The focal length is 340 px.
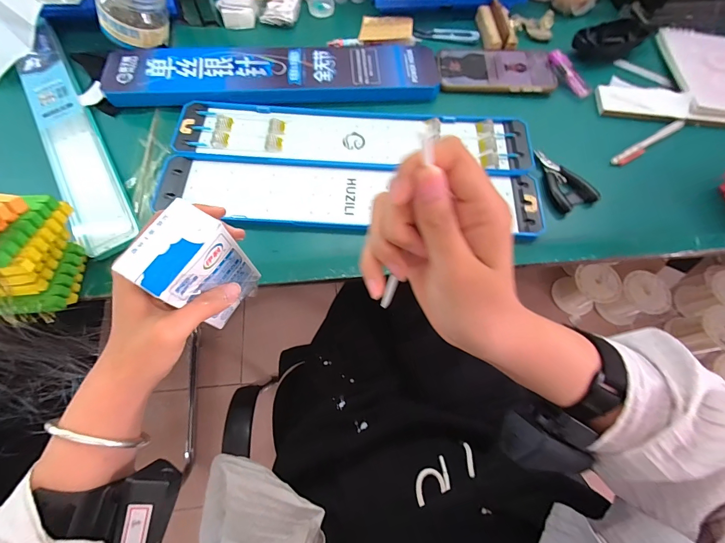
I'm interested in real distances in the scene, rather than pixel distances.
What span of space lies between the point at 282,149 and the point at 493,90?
32.0cm

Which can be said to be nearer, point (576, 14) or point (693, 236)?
point (693, 236)

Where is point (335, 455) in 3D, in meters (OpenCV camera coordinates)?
(-0.033, 0.226, 0.418)

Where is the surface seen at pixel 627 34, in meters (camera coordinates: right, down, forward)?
(0.412, -0.369, 0.529)

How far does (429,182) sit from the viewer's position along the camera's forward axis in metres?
0.17

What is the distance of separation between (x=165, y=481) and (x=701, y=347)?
1.49 metres

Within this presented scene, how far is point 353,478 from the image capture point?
398 mm

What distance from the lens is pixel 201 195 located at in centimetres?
40.3

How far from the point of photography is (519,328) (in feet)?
0.65

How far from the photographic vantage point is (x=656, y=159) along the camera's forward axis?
1.448 feet

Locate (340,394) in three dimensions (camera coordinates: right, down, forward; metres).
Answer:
(-0.030, 0.169, 0.465)

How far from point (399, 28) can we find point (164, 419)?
1124 mm

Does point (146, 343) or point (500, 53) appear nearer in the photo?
point (146, 343)

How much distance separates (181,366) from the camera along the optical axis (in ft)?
3.42

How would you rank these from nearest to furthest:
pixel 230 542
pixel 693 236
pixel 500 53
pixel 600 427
pixel 600 427 < pixel 230 542 < pixel 693 236 < pixel 500 53

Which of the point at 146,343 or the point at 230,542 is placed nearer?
the point at 146,343

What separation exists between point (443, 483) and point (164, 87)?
60.4cm

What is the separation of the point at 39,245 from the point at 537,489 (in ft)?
1.76

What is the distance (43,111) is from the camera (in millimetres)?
434

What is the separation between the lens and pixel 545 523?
1.028ft

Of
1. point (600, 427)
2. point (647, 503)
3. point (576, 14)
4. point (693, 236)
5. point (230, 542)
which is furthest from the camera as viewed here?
point (576, 14)

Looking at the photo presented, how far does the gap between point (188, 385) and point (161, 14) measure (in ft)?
3.05

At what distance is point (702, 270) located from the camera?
122.3 centimetres
